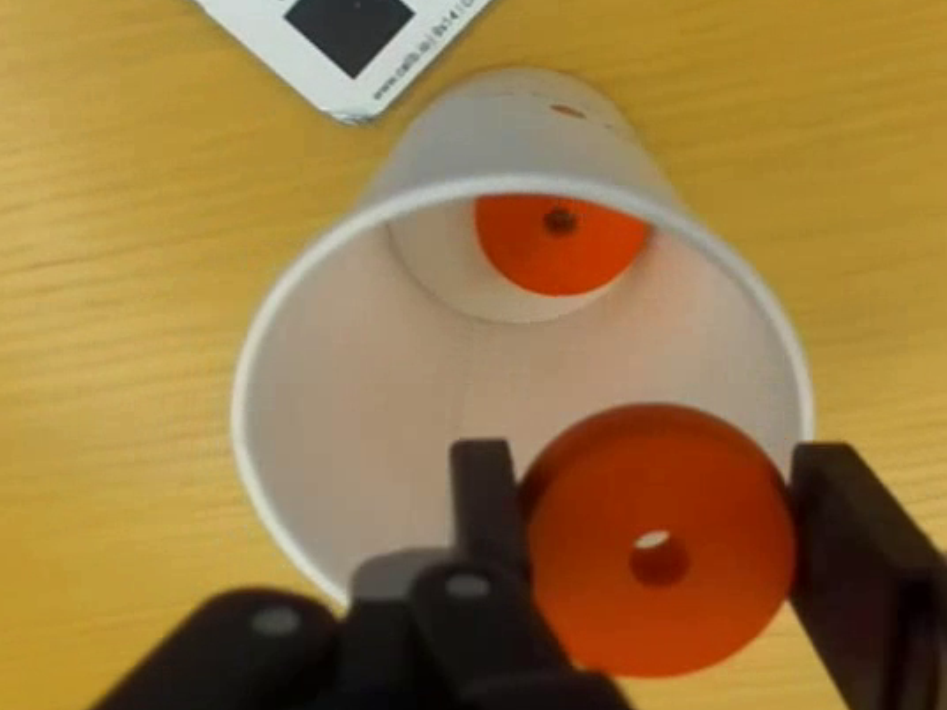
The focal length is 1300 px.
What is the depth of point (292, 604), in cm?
12.0
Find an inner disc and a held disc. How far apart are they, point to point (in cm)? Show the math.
Inner disc: pixel (559, 248), depth ≈ 28.5 cm
Held disc: pixel (656, 553), depth ≈ 16.9 cm
Offset in the image plane ≈ 4.9 cm
Depth offset = 28.5 - 16.9 = 11.6 cm
Straight-line distance = sqrt(offset in the image plane^2 + depth offset^2) = sqrt(4.9^2 + 11.6^2) = 12.6 cm
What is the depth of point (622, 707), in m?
0.100
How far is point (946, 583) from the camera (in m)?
0.127
